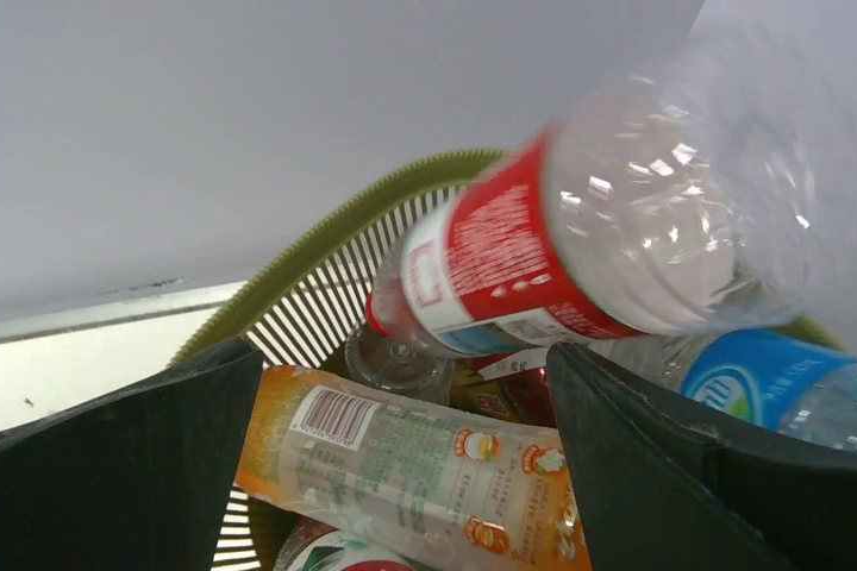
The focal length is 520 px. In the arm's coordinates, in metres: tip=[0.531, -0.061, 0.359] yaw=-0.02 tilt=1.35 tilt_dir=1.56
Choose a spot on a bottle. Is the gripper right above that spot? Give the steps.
Bottle: at (825, 397)
Where the gripper would land: (413, 408)
Offset right in the image ≈ 0.141 m
Offset up in the image ≈ -0.008 m (measured in the arm's xy plane; from this camera angle, the point appears above the landing spot)
Image right, in the arm's axes = (cos(yaw), sin(yaw)) = (cos(-0.02), sin(-0.02)) = (1.000, -0.020)
Image up, in the arm's axes = (-sin(yaw), cos(yaw)) = (0.020, 1.000)
Move = offset right × image right + offset up × image up = 0.141 × (1.000, -0.020) + (-0.008) × (0.020, 1.000) = (0.141, -0.011) m
New position = tip + move = (0.531, -0.061) + (0.141, -0.011) = (0.672, -0.072) m
Length of the move = √(0.141² + (-0.011)²) = 0.141 m
Lined up (within 0.02 m)? 0.141 ≥ 0.02, so no
